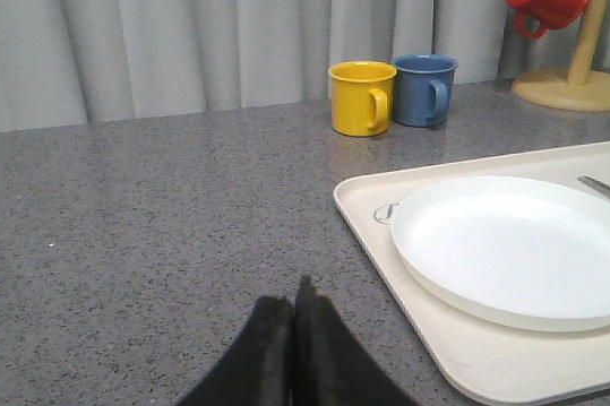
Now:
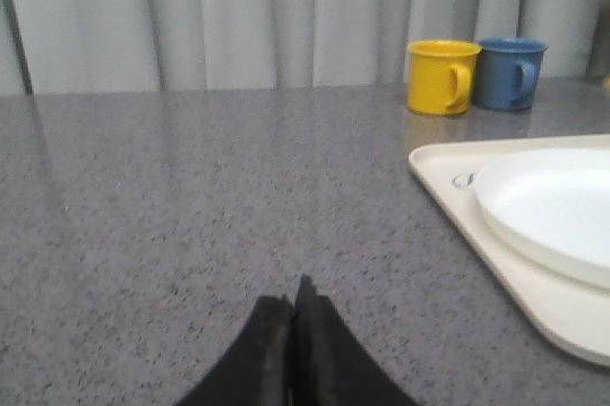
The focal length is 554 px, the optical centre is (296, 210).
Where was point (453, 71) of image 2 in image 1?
[372, 96]
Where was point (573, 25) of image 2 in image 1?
[482, 34]
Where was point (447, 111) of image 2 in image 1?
[369, 132]
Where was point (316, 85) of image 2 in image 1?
[244, 106]
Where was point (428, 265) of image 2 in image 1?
[351, 313]
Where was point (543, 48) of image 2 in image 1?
[454, 66]
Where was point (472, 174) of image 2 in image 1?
[391, 206]
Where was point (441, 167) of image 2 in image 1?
[364, 200]
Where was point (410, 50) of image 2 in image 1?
[331, 73]
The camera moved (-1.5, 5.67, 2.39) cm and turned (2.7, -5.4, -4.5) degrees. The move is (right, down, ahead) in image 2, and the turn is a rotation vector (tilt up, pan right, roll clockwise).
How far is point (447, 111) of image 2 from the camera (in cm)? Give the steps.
Same point in image 1: (369, 132)
Lens distortion: small
With the camera's turn undone = (369, 132) rotated by (-2.7, 5.4, 4.5) degrees = (427, 165)
Disparity in y = 165 − 111 = 54 px
Pixels from centre = 165 − 210 = -45 px
Depth = (focal length × move down − pixels from centre × move ahead) / disparity = (554 × 5.67 − (-45) × 2.39) / 54 = (3141.18 − (-107.55)) / 54 = 3248.73 / 54 = 60.2 cm
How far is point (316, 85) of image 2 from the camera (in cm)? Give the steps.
Same point in image 1: (244, 106)
Lens distortion: small
With the camera's turn undone = (244, 106) rotated by (-2.7, 5.4, 4.5) degrees = (304, 131)
Disparity in y = 131 − 85 = 46 px
Pixels from centre = 131 − 210 = -79 px
Depth = (focal length × move down − pixels from centre × move ahead) / disparity = (554 × 5.67 − (-79) × 2.39) / 46 = (3141.18 − (-188.81)) / 46 = 3329.99 / 46 = 72.4 cm
